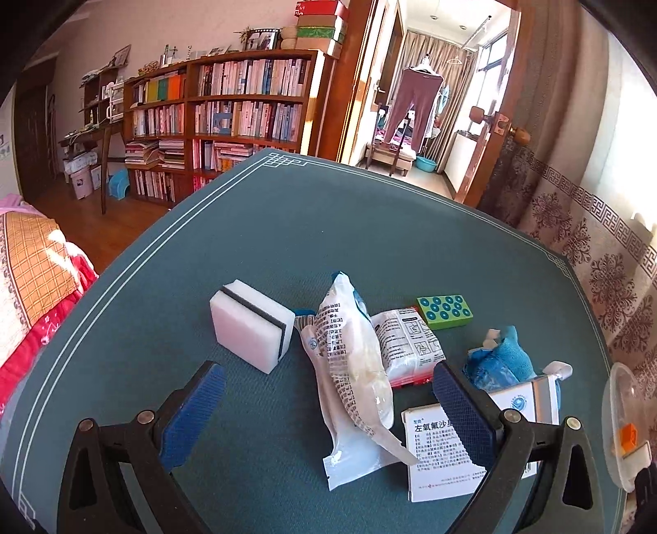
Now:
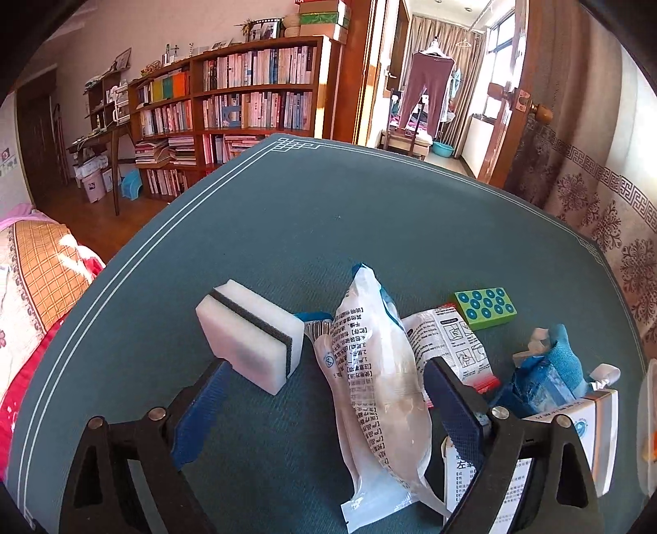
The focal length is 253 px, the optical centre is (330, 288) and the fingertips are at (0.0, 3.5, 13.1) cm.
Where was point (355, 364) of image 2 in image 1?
[333, 345]
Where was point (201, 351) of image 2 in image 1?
[203, 342]
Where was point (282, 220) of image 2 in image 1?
[273, 232]
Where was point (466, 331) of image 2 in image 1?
[424, 328]
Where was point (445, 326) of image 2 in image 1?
[406, 323]
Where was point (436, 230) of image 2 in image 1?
[407, 245]
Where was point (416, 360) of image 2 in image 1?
[381, 347]
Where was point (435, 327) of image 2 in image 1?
[397, 323]
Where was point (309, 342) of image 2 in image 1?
[296, 332]
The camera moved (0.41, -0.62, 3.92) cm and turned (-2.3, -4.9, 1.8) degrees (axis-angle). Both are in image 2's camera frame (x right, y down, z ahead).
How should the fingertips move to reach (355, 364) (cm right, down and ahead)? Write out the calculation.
Match in image 1: (333, 345)
Lens distortion: small
Corrected for the turn = (333, 345) rotated by (2.3, 4.9, -1.8) degrees = (356, 334)
Shift in y = 334 − 364 = -30 px
Pixels from centre = 334 − 288 = 46 px
Depth = (focal length × move down − pixels from centre × move ahead) / shift = (253 × (-0.62) − 46 × 3.92) / (-30) = (-156.86 − 180.32) / (-30) = -337.18 / (-30) = 11.2 cm
Right of the camera ≈ 1.2 cm
Down from the camera ≈ 3.5 cm
Offset = (right, down, depth) − fingertips = (1.2, 3.5, 11.2) − (0.0, 3.5, 13.1) = (1.2, 0.0, -1.9) cm
Would closing now pinch that exact spot? yes
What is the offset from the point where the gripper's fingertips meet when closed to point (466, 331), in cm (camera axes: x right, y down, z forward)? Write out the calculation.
Match in image 1: (424, 328)
Lens distortion: too large to triangulate
Depth ≈ 14.3 cm
Right of the camera ≈ 8.7 cm
Down from the camera ≈ 2.7 cm
Offset = (right, down, depth) − fingertips = (8.7, 2.7, 14.3) − (0.0, 3.5, 13.1) = (8.7, -0.8, 1.2) cm
Would closing now pinch that exact spot? no
